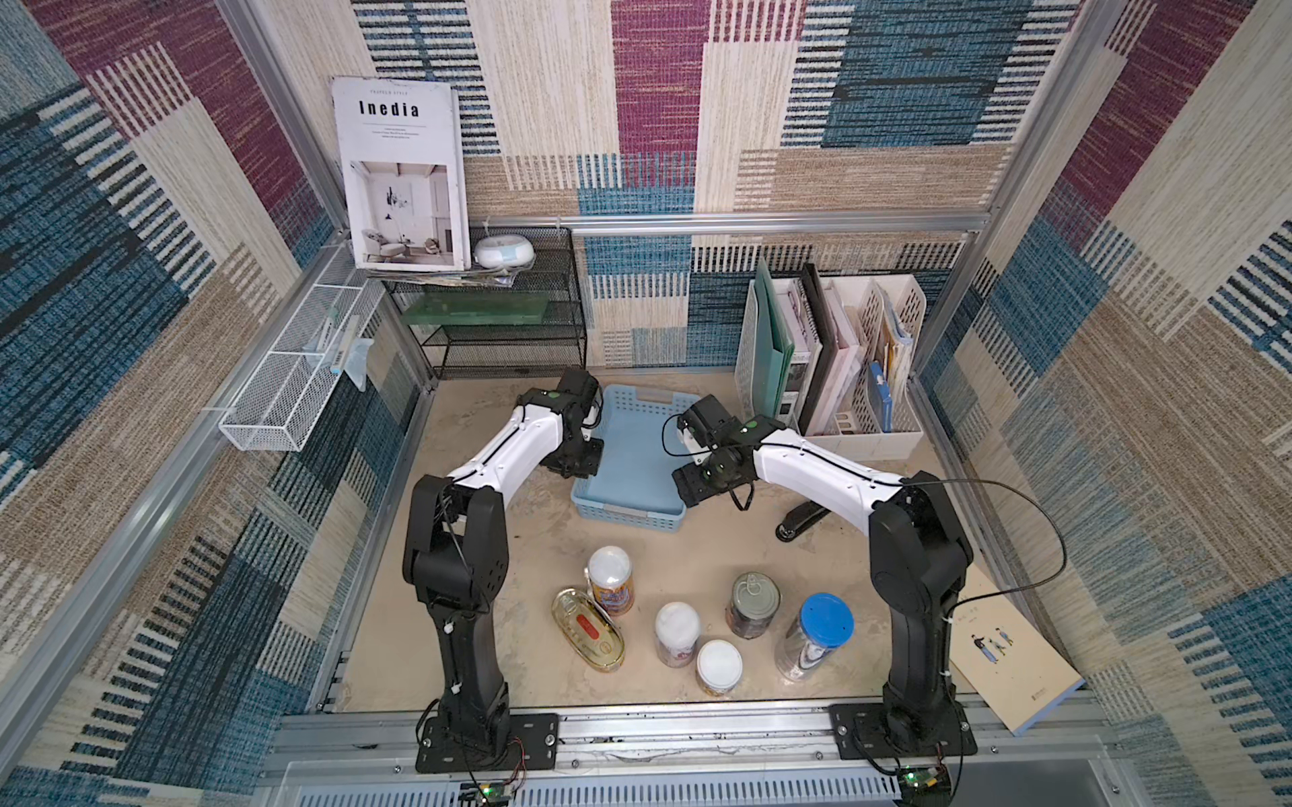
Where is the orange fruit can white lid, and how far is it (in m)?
(720, 662), 0.759 m
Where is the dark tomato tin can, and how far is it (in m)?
(756, 599), 0.784 m
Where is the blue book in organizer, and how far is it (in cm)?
(876, 370), 97.6 cm
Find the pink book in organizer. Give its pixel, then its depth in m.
(838, 395), 0.993 m
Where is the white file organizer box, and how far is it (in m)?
(844, 350), 0.837 m
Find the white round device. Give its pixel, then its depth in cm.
(496, 251), 87.1 cm
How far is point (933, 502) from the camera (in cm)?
52.5
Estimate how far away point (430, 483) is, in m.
0.532
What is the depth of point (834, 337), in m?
0.850
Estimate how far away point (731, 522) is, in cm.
96.4
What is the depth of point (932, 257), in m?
1.049
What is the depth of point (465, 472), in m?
0.555
